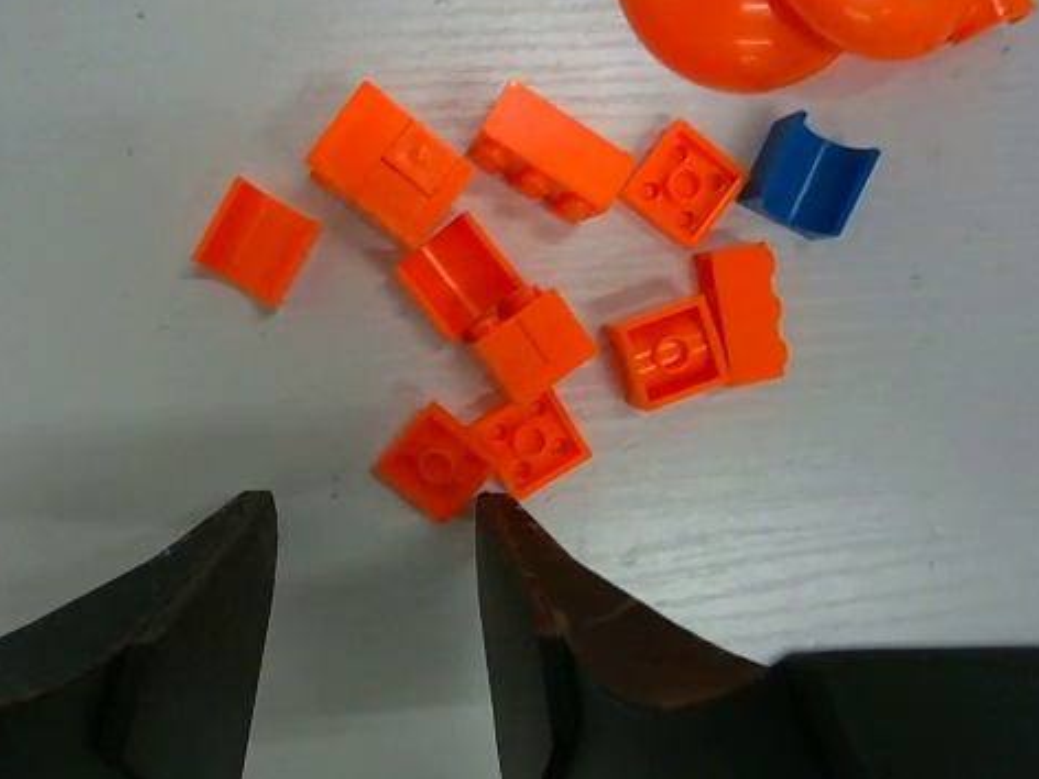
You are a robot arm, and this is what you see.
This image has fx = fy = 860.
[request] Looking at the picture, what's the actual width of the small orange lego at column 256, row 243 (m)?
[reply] 0.016 m
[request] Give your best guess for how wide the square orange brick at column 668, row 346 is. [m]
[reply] 0.017 m
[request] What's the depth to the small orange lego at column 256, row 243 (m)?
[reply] 0.142 m
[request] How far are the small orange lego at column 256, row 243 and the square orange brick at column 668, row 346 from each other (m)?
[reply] 0.072 m
